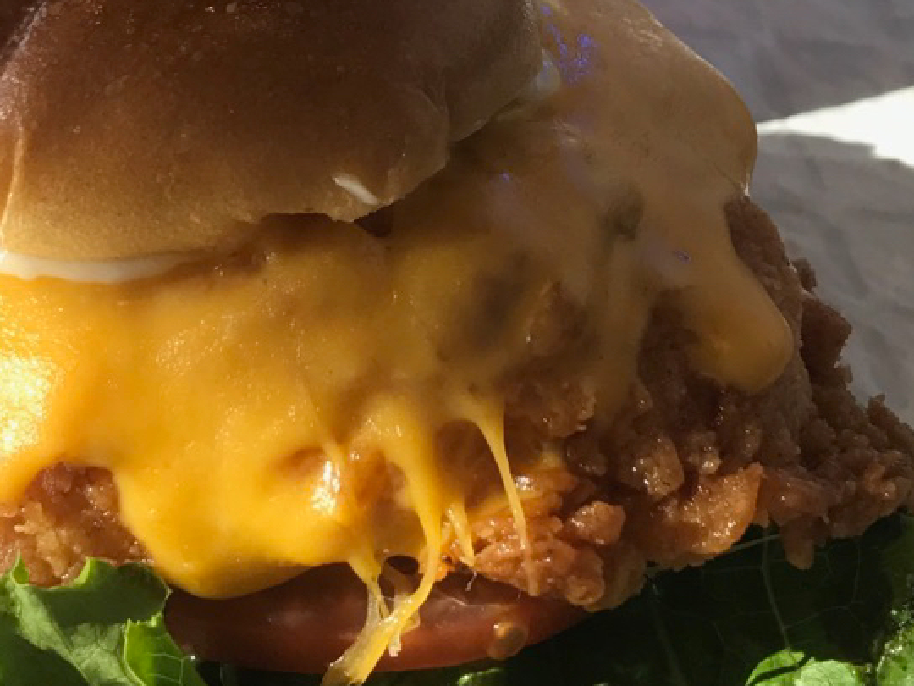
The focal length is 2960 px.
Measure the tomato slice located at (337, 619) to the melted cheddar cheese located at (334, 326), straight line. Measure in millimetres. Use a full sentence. distance from the tomato slice located at (337, 619) to the melted cheddar cheese located at (334, 326) is roughly 35 mm
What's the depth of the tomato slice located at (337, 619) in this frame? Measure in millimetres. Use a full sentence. From the lens, the tomato slice located at (337, 619) is about 333 mm away.
